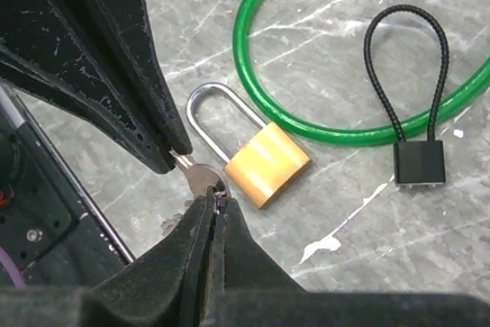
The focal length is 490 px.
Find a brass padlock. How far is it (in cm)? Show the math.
Position in the image: (270, 160)
Edges: (219, 157), (261, 118)
Span in pixels = √((261 − 219)² + (157 − 118)²) = 57 px
Physical span ≈ 4.7 cm
Distance from the camera = focal length × physical span ÷ span in pixels = 490 × 4.7 ÷ 57 = 40.4 cm
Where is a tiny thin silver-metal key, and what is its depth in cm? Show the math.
Position in the image: (203, 179)
Edges: (177, 168), (229, 194)
Span in pixels = √((229 − 177)² + (194 − 168)²) = 58 px
Physical span ≈ 1.9 cm
Distance from the camera = focal length × physical span ÷ span in pixels = 490 × 1.9 ÷ 58 = 16.1 cm
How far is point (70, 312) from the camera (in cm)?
3.3
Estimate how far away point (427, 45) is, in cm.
38.4
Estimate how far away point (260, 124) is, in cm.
39.8
